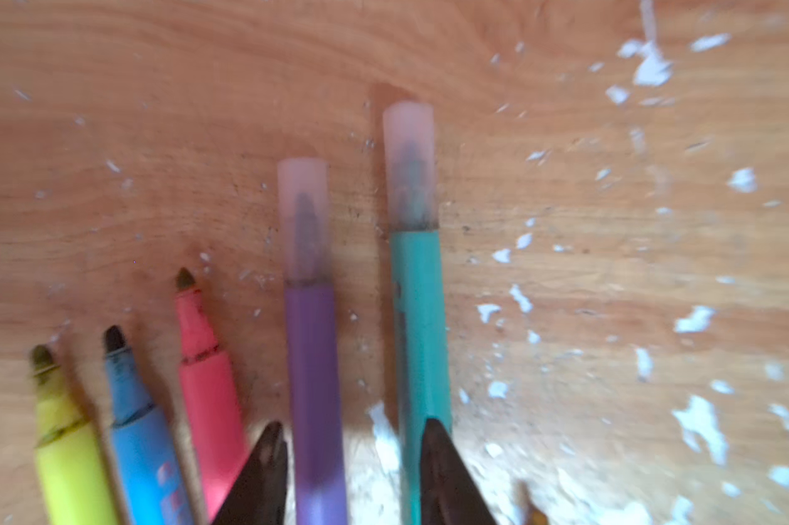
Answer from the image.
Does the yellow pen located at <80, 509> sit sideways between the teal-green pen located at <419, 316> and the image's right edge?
No

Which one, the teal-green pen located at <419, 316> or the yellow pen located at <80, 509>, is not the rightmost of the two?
The yellow pen

